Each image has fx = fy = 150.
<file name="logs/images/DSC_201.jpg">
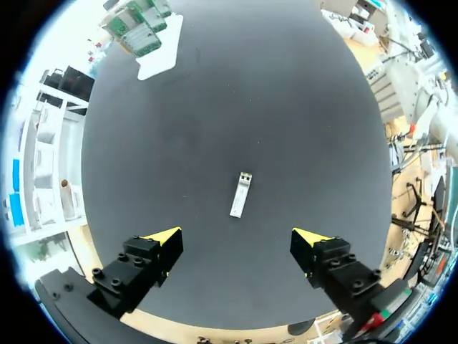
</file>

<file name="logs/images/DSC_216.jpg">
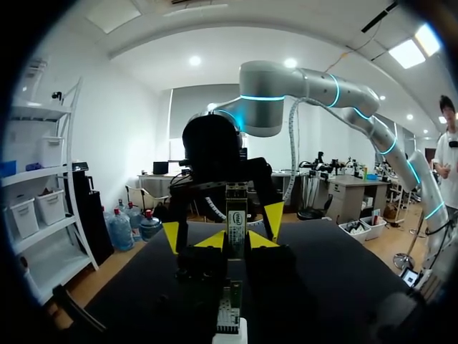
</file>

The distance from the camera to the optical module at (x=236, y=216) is 0.104 meters.
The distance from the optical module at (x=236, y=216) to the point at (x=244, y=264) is 0.299 meters.
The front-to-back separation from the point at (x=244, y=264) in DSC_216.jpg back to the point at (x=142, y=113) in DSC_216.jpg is 1.928 meters.
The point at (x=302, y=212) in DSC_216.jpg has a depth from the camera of 1.587 meters.
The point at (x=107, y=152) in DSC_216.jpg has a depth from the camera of 1.525 meters.
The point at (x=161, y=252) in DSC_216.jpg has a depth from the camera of 0.352 meters.
